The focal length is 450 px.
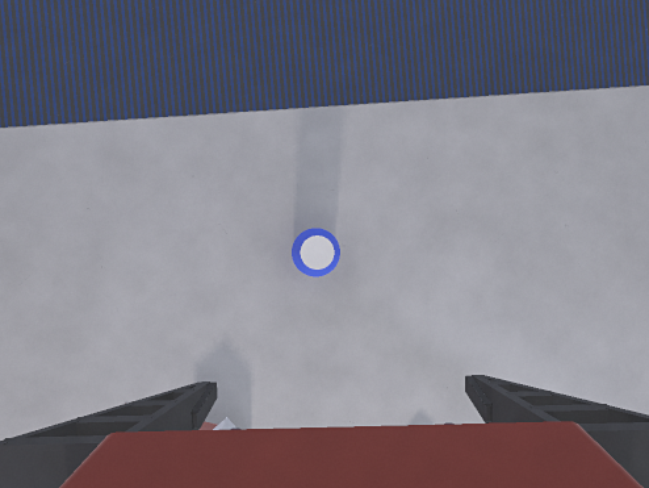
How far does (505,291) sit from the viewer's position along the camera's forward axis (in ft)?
1.74

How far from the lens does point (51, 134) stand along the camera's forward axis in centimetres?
50.7

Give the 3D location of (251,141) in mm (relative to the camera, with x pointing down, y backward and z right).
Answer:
(-116, -518, -82)

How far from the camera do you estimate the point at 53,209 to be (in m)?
0.51

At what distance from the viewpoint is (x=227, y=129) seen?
516 millimetres

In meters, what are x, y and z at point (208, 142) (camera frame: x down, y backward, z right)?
(-0.114, -0.515, -0.131)

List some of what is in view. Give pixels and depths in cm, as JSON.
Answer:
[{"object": "bottle", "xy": [315, 251], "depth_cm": 39.8}]

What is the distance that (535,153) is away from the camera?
0.53 m

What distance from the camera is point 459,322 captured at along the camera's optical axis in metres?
0.53

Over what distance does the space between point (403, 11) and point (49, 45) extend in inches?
37.15

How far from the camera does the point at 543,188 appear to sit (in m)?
0.53

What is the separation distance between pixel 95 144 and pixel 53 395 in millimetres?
282

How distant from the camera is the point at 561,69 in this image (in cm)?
126.8

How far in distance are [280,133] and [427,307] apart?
0.26 metres
